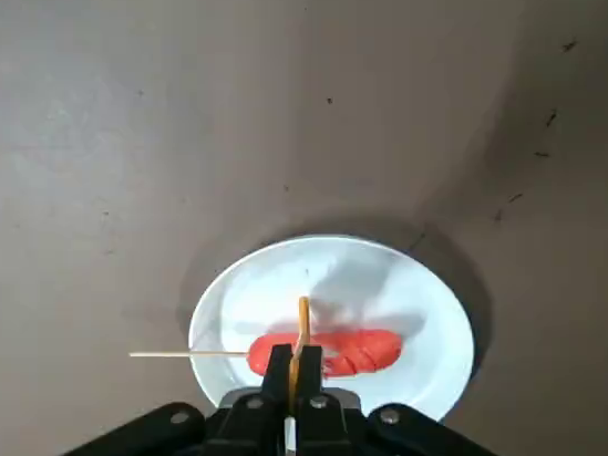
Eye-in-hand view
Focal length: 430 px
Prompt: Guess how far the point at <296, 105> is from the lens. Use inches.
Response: 9.0 in

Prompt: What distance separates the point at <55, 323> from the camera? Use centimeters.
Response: 31.8 cm

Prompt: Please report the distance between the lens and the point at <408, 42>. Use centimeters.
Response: 21.0 cm

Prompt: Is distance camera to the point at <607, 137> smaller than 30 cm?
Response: Yep

